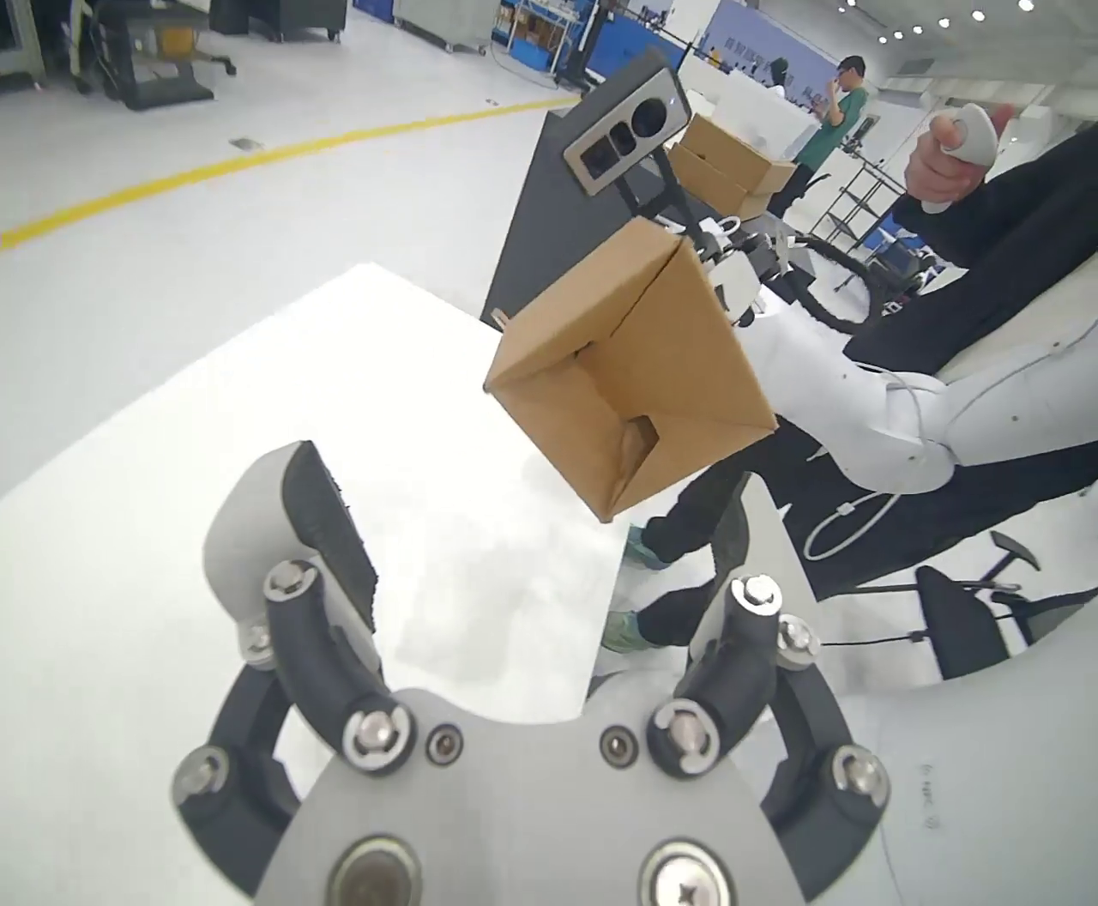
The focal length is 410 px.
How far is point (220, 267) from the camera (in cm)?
144.4
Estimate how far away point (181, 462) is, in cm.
42.3
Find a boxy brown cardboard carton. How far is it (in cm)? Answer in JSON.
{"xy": [627, 376], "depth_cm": 16.5}
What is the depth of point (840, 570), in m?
0.68
